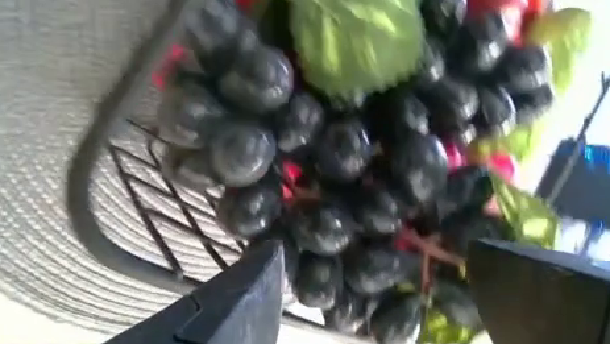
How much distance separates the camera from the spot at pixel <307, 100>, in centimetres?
12.9
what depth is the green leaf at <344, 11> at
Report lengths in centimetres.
12.3
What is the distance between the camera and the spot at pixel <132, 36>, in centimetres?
20.3
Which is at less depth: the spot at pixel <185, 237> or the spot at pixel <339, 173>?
spot at pixel <339, 173>
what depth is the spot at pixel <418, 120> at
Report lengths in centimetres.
13.9
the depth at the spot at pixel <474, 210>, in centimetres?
13.2
